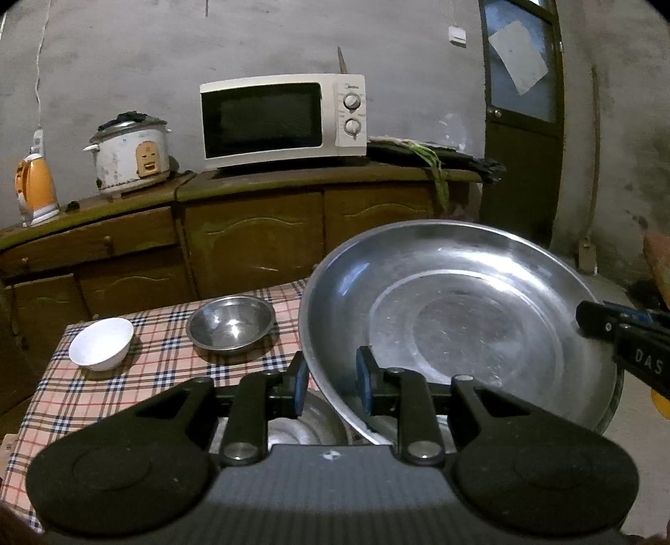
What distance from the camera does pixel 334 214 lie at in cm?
84.0

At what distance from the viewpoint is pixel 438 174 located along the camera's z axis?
31.70 inches

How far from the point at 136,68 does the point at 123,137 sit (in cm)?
48.3

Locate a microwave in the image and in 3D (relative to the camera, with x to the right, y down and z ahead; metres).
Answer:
(280, 119), at (-0.145, -0.452, 0.756)

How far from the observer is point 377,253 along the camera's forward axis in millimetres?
240

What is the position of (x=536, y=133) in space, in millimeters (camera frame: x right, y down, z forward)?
(1289, -969, 1507)

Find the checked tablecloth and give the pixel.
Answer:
(146, 377)

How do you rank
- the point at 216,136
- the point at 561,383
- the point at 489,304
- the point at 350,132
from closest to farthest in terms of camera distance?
the point at 561,383 → the point at 489,304 → the point at 216,136 → the point at 350,132

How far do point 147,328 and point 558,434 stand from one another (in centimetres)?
71.6

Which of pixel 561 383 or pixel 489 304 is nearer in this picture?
pixel 561 383

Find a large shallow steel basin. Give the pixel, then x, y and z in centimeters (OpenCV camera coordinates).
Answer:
[452,327], at (8.3, 2.9, 20.6)

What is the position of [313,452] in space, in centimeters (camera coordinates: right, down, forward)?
(-0.4, 3.6, 6.0)

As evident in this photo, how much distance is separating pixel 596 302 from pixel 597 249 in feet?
7.995

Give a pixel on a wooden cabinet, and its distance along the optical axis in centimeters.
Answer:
(251, 234), 80.4 centimeters

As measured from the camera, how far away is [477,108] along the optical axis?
1.282m

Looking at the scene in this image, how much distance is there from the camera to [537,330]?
0.637 ft

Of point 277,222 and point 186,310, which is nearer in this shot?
point 186,310

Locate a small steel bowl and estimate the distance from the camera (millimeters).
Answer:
(230, 323), 588 millimeters

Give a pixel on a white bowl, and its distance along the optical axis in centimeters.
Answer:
[100,343], 50.3 centimeters

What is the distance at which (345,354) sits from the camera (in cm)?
18.3

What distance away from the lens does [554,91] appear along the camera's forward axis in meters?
1.431

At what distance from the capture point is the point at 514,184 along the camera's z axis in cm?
161.1

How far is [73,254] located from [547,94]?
2595mm
